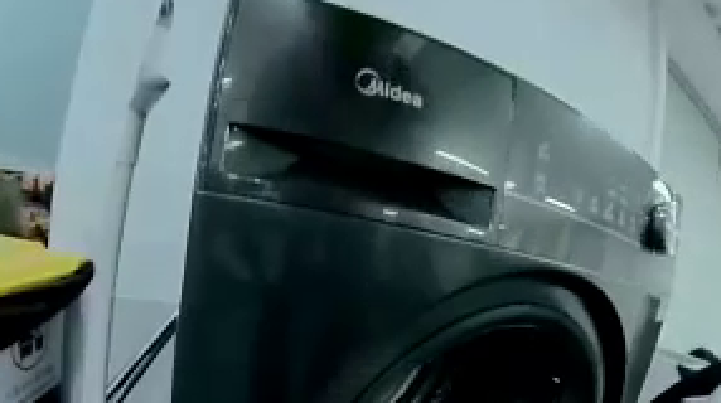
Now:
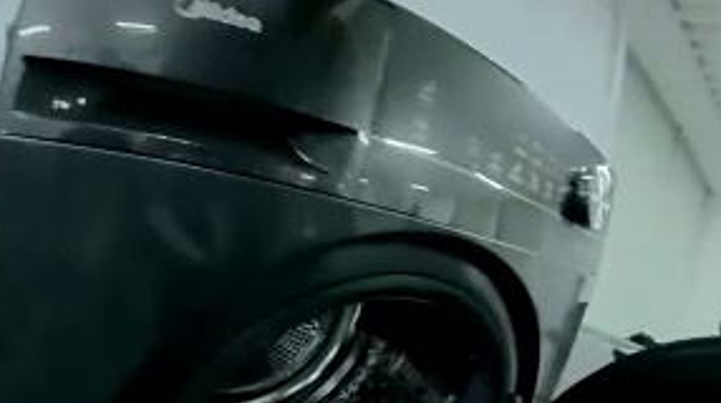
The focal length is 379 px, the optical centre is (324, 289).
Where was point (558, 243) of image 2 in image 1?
[642, 270]
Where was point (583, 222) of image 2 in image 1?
[660, 249]
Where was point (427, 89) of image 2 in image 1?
[544, 147]
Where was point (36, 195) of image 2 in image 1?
[247, 248]
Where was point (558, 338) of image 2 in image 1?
[636, 358]
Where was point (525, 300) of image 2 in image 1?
[616, 325]
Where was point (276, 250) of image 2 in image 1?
[437, 291]
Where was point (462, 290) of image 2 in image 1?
[565, 317]
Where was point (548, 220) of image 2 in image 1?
[634, 251]
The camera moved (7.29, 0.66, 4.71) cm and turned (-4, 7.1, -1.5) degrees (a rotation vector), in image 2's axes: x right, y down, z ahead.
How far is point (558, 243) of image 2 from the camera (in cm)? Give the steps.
In image 1: (642, 270)
Lens distortion: too large to triangulate
Depth by eye ~ 33.7 cm
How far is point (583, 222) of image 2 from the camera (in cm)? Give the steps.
In image 1: (660, 249)
Lens distortion: too large to triangulate
Depth by eye ~ 34.2 cm
